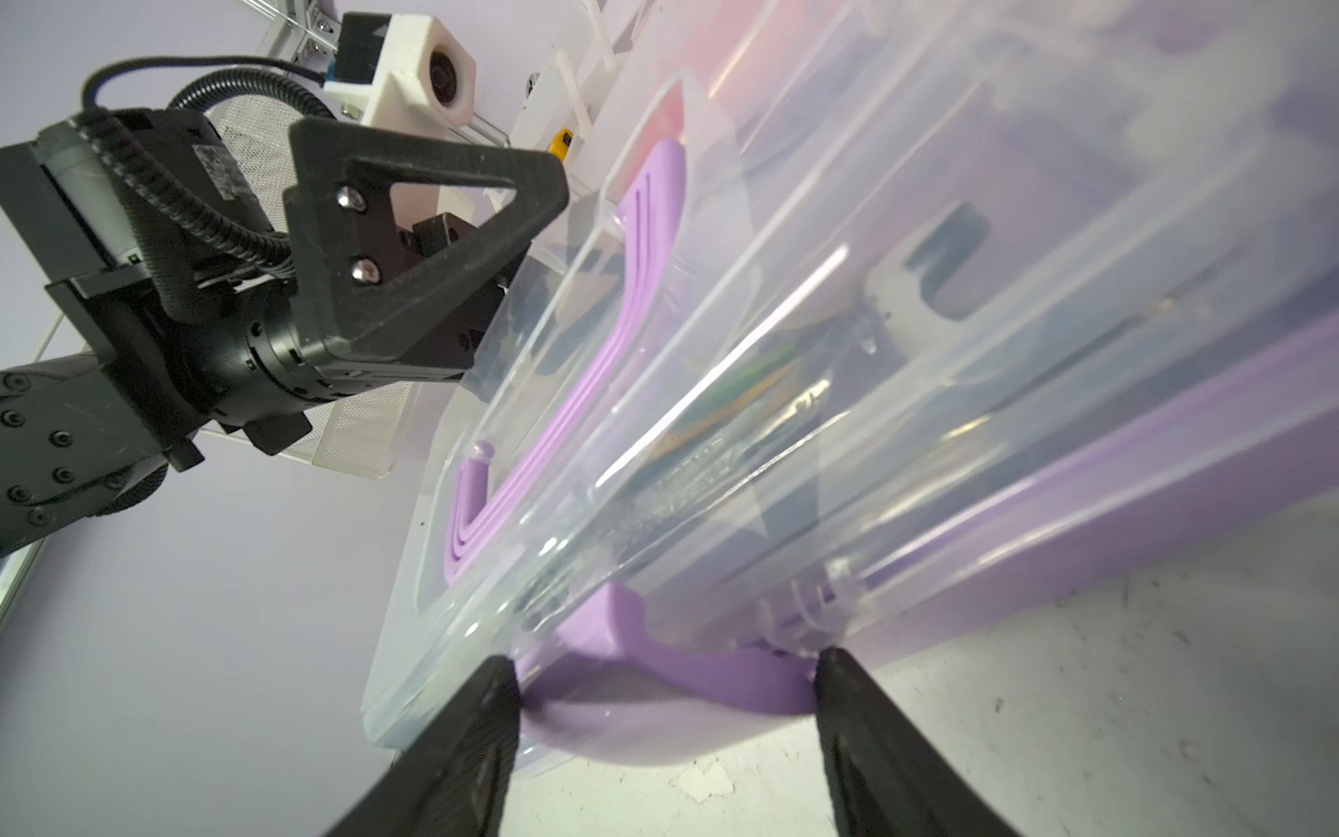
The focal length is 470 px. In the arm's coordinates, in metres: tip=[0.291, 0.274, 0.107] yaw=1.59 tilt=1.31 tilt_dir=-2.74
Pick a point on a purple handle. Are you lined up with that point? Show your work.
Purple handle: pixel (651, 240)
Where the gripper would land if lowered vertically: (665, 681)
Gap right in the image: about 0.048 m (as if seen from straight overhead; perspective puts the point's pixel left of the landing spot)
Gap up in the image: about 0.051 m
Image right, in the arm's axes = (cos(yaw), sin(yaw)) = (cos(1.59), sin(1.59)) = (-0.019, 1.000)
Image up, in the arm's axes = (-sin(yaw), cos(yaw)) = (-1.000, -0.019)
Move = gap right * image right + gap up * image up = 0.048 * (-0.019, 1.000) + 0.051 * (-1.000, -0.019) = (-0.052, 0.047) m
Target = tip + move = (0.291, 0.274) + (-0.052, 0.047) = (0.239, 0.321) m
Distance to move = sqrt((-0.052)^2 + 0.047^2) = 0.070 m
Lined up (within 0.02 m)? 0.070 >= 0.02, so no
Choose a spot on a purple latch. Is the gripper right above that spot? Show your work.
Purple latch: pixel (694, 672)
Where the gripper would land if lowered vertically: (665, 681)
Gap right in the image: about 0.016 m
Gap up in the image: about -0.001 m
Image right, in the arm's axes = (cos(yaw), sin(yaw)) = (cos(1.59), sin(1.59)) = (-0.019, 1.000)
Image up, in the arm's axes = (-sin(yaw), cos(yaw)) = (-1.000, -0.019)
Move = gap right * image right + gap up * image up = 0.016 * (-0.019, 1.000) + (-0.001) * (-1.000, -0.019) = (0.001, 0.016) m
Target = tip + move = (0.291, 0.274) + (0.001, 0.016) = (0.292, 0.290) m
Distance to move = sqrt(0.001^2 + 0.016^2) = 0.016 m
Lined up (within 0.02 m)? 0.016 < 0.02, so yes
